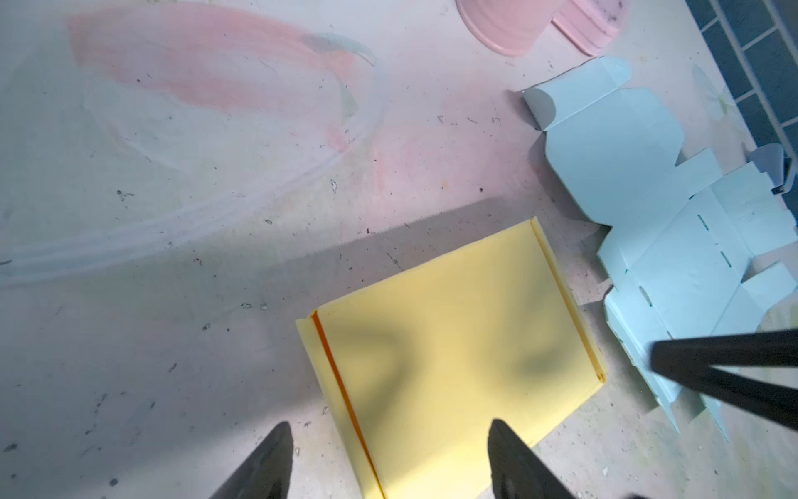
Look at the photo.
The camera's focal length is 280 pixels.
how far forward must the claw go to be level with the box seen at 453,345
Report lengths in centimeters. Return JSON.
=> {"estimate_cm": 5.0}
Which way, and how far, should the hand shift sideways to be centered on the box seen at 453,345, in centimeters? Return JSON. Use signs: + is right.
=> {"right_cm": 3.5}
